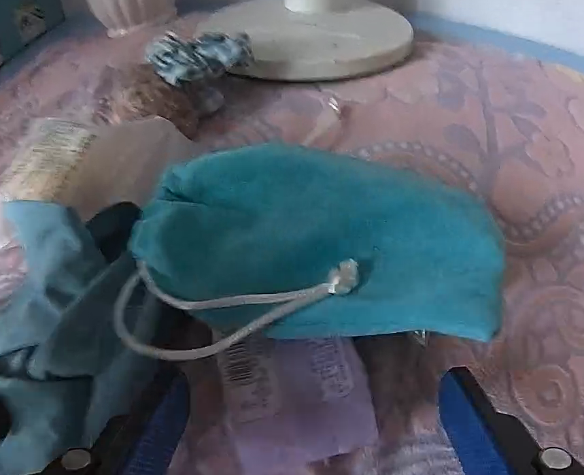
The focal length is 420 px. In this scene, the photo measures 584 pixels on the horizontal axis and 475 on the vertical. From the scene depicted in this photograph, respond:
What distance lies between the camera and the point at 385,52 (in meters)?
0.240

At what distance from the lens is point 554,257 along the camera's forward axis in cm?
15.0

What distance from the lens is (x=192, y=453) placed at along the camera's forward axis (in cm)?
11.7

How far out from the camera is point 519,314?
137mm

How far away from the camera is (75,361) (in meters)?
0.126

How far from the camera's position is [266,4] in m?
0.314

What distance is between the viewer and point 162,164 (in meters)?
0.167

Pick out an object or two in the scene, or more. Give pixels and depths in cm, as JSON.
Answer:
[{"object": "drawstring pouch", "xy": [327, 246], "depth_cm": 11.8}, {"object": "lilac packet", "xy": [300, 402], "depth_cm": 10.7}]

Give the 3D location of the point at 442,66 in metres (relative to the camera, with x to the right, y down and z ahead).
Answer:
(0.098, -0.115, 0.249)

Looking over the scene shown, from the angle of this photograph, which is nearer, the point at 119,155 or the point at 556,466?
the point at 556,466

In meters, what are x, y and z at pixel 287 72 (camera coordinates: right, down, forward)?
(-0.003, -0.098, 0.235)

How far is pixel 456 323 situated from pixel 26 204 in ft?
0.499

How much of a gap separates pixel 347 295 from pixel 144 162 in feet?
0.344

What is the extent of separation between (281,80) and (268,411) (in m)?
0.199

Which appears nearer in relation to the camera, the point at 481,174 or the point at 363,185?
the point at 363,185

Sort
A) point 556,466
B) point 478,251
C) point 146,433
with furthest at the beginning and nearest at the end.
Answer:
point 478,251
point 146,433
point 556,466

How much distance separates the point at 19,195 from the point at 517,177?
0.222 m

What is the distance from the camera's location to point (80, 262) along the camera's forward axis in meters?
0.136
